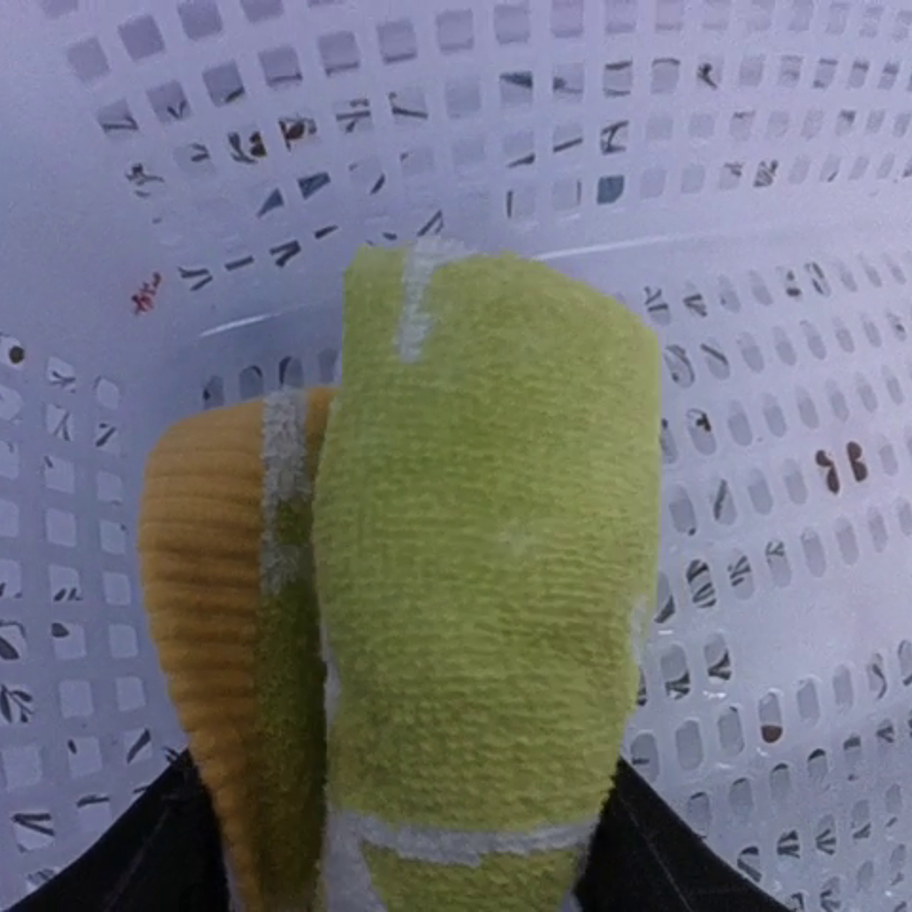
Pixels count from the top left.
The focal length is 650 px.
Prompt: For the longest reach from an image edge to the white perforated plastic basket at 772,171, should the arm enter from the left or right edge?
Response: left

Prompt: Looking at a transparency of this image from the side where it reads correctly, is the white perforated plastic basket at 772,171 to the right or left?
Response: right

